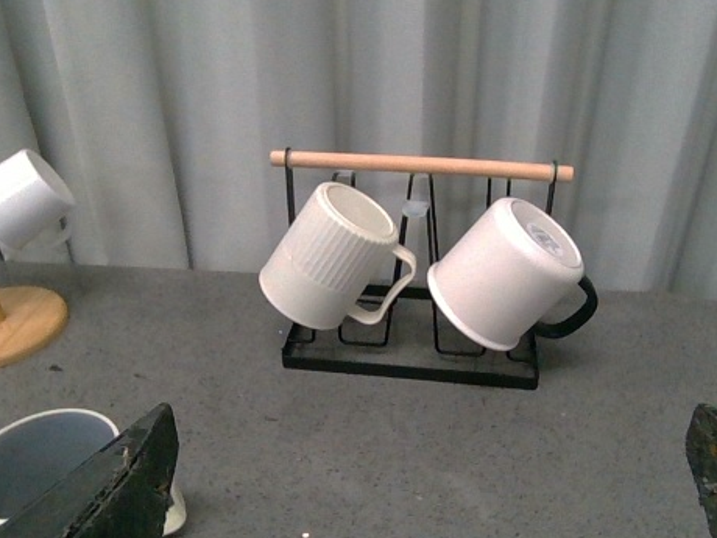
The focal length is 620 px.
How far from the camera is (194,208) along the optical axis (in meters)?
0.695

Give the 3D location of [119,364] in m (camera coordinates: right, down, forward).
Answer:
(-0.219, 0.087, 0.568)

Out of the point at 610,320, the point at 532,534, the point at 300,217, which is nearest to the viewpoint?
the point at 532,534

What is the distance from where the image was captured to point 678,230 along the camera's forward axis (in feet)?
2.142

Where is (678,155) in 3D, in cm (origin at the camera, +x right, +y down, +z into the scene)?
(31.0, -11.0, 59.4)

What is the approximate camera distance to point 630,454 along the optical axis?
46.3 cm

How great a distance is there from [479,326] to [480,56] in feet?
0.947

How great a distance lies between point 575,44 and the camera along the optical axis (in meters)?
0.572

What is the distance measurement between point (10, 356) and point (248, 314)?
220 millimetres

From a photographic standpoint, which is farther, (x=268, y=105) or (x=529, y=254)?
(x=268, y=105)

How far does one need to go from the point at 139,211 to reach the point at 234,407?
0.280m

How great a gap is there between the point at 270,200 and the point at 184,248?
0.431 feet

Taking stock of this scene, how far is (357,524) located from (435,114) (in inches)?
15.25

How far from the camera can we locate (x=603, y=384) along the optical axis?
1.751 feet

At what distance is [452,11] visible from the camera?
22.61 inches

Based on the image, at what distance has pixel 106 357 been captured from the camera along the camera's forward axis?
575mm

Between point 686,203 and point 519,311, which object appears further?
point 686,203

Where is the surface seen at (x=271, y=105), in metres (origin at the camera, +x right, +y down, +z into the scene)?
(-0.083, -0.158, 0.602)

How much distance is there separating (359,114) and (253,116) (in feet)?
0.348

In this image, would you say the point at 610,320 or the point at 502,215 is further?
the point at 610,320

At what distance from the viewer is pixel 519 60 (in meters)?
0.585

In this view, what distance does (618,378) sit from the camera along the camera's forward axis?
1.779ft

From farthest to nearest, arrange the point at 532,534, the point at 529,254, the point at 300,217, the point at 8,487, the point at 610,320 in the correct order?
1. the point at 610,320
2. the point at 300,217
3. the point at 529,254
4. the point at 532,534
5. the point at 8,487
